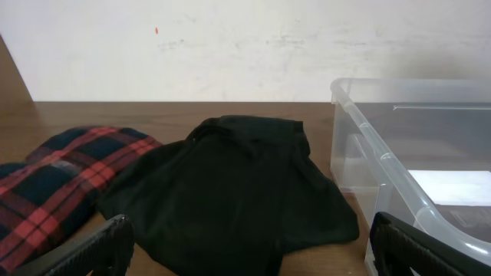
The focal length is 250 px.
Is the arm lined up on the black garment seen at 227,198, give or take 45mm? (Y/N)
N.

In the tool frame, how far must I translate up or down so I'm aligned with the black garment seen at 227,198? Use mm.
108mm down.

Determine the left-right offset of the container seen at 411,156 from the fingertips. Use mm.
262mm to the right.

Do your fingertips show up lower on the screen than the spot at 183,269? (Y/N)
N.

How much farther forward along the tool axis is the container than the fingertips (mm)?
272mm.

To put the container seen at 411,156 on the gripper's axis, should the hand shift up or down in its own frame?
Down.

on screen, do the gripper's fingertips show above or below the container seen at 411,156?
Below.

